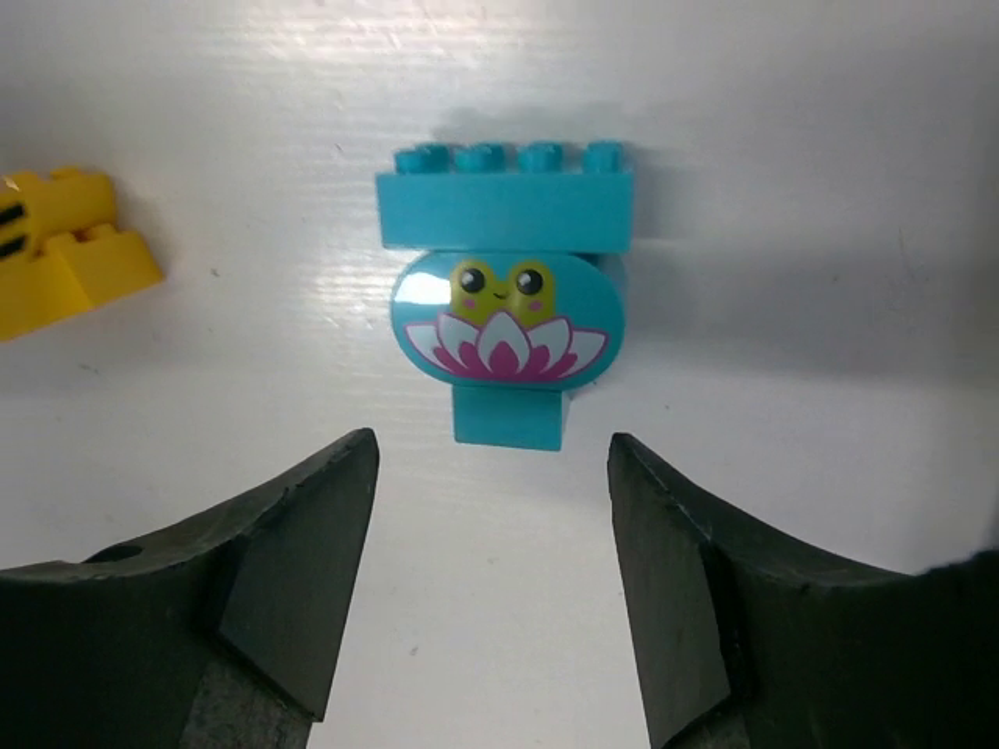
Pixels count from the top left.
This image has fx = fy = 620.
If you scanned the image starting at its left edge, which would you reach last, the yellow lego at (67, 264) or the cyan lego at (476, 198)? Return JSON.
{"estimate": "the cyan lego"}
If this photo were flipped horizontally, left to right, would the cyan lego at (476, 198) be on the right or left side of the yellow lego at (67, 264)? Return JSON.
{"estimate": "left"}
